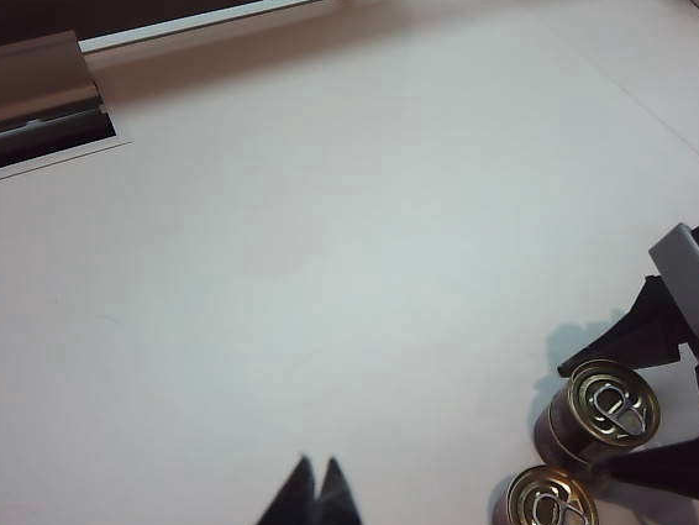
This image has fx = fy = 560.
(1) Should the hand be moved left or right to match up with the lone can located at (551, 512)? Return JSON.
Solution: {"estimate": "right"}
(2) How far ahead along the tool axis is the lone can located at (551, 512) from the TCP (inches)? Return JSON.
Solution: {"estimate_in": 6}
